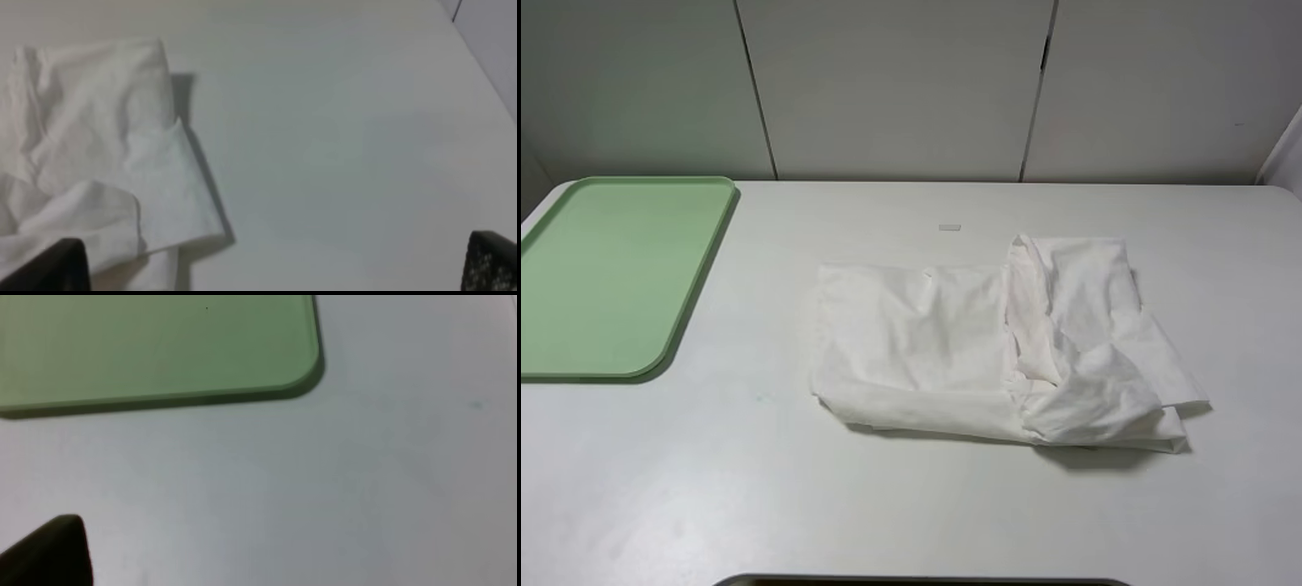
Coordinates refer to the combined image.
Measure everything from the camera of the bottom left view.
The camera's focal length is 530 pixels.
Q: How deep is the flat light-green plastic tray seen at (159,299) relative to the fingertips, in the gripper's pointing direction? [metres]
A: 0.332
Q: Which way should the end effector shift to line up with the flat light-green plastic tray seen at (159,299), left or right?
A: left
